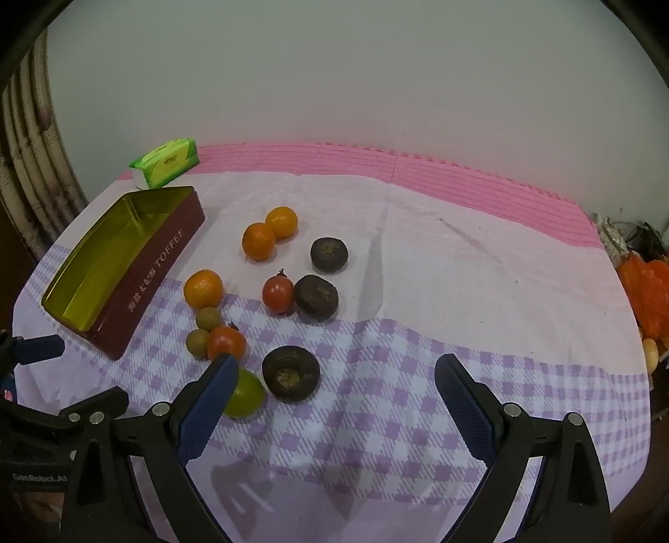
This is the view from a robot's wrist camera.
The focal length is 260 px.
What margin of depth does the spot at pixel x=280, y=166 have over the spot at pixel x=417, y=341?
A: 8.2 in
B: 4.9 in
Answer: A
What depth does the camera see the spot at pixel x=345, y=208 at?
A: 1.6 in
B: 3.2 in
C: 12.8 in
D: 6.4 in
Answer: C
Which one is more in the foreground, the spot at pixel x=463, y=117 or the spot at pixel x=209, y=339?
A: the spot at pixel x=463, y=117
B: the spot at pixel x=209, y=339
Answer: B
